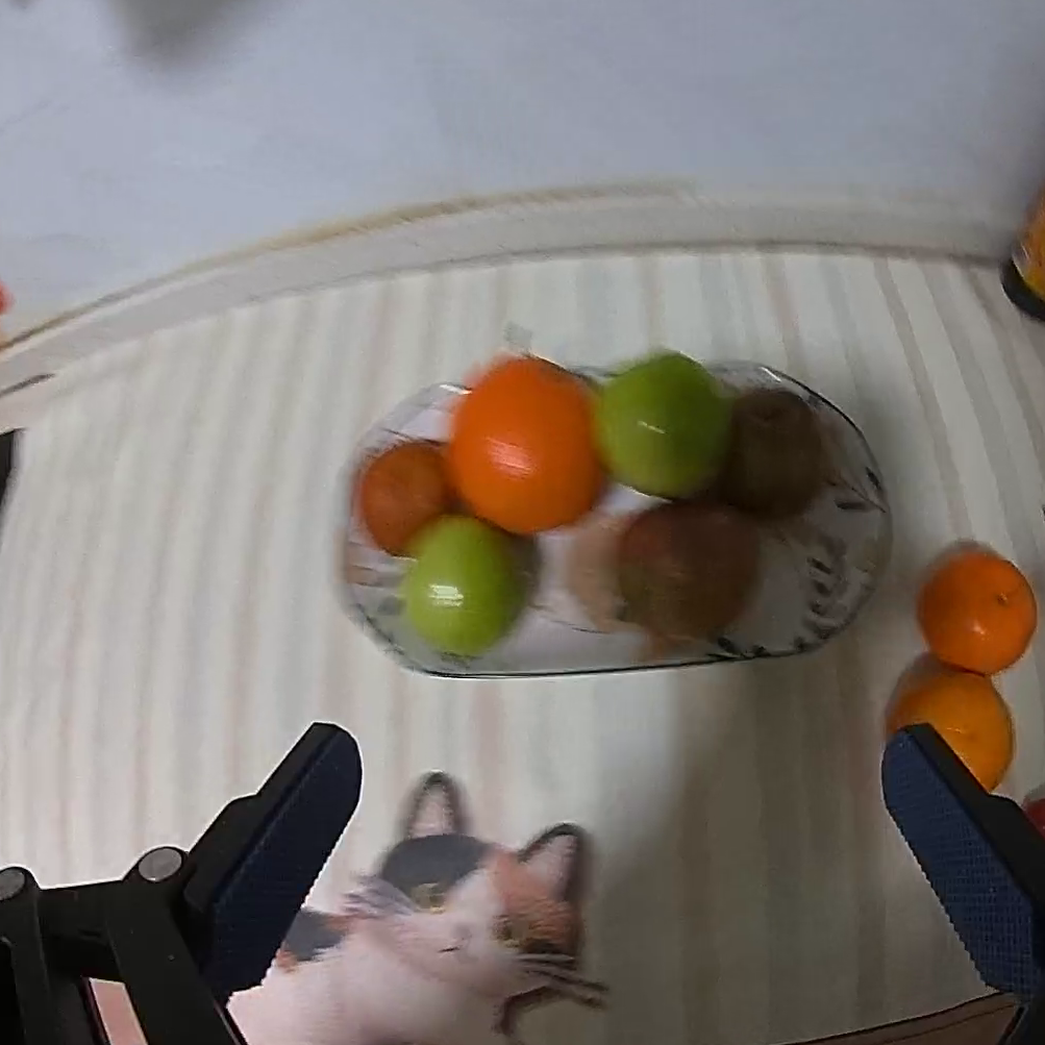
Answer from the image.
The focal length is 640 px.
### Which half of the photo, right or left, would you crop off to get rid of the part of the oval floral plate at x=819, y=560?
Right

### When adding a border on one side to centre the oval floral plate at x=819, y=560, which side gets the border, right or left?
Right

